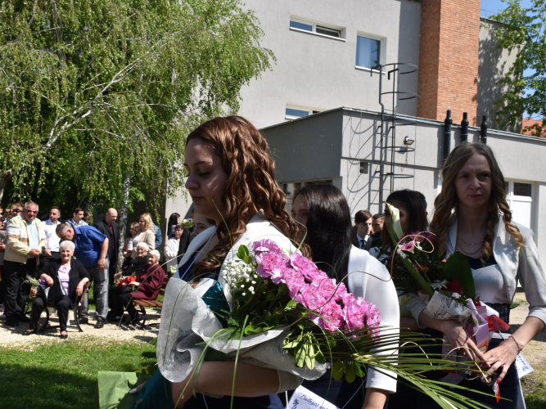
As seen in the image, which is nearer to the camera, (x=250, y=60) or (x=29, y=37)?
(x=29, y=37)

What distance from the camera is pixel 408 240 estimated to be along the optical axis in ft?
9.05

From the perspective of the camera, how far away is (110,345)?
7703 millimetres

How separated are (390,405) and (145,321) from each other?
737 centimetres

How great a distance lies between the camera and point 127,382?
6.39ft

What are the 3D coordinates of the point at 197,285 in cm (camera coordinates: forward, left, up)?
(157, 23, -25)

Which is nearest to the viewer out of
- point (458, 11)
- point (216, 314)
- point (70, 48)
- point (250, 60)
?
point (216, 314)

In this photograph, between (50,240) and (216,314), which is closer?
(216,314)

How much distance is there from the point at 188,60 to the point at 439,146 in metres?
7.24

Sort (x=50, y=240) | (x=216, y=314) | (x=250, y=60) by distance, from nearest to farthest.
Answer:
(x=216, y=314)
(x=50, y=240)
(x=250, y=60)

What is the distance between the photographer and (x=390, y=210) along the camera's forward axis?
2.49 meters

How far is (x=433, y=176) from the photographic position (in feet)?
46.2

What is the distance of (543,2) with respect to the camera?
23261 millimetres

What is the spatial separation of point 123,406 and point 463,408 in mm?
1164

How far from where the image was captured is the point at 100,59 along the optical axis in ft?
41.5

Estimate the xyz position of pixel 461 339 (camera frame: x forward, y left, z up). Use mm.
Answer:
(2343, -870, -622)

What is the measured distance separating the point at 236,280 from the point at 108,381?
2.67 ft

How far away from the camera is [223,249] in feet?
5.45

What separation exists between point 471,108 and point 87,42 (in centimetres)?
1461

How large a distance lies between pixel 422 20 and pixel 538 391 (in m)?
17.4

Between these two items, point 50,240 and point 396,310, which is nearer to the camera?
point 396,310

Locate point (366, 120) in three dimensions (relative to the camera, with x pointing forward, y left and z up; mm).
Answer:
(13413, -2462, 2212)

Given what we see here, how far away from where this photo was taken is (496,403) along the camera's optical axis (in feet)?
7.81
